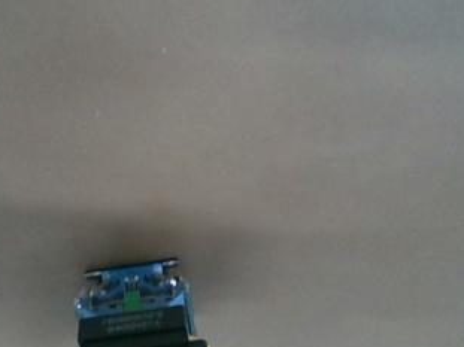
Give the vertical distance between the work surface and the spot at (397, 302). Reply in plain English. It's 0 mm up.
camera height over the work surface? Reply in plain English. It's 160 mm up.
